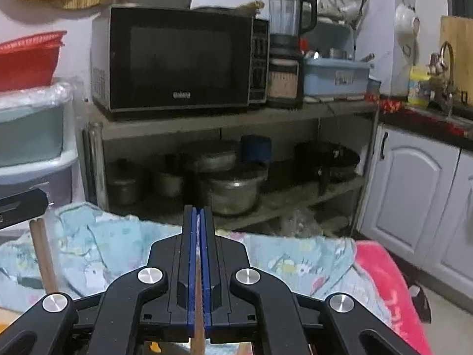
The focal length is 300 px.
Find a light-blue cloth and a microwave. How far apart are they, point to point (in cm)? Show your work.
Light-blue cloth: pixel (96, 245), depth ≈ 53.0 cm
Microwave: pixel (154, 60), depth ≈ 71.7 cm
Offset in the image plane ≈ 40.2 cm
Depth offset = 71.7 − 53.0 = 18.7 cm
Straight-line distance = √(offset in the image plane² + depth offset²) = √(40.2² + 18.7²) = 44.3 cm
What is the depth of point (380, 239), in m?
1.229
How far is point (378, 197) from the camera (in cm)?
123.4
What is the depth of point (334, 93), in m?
1.108
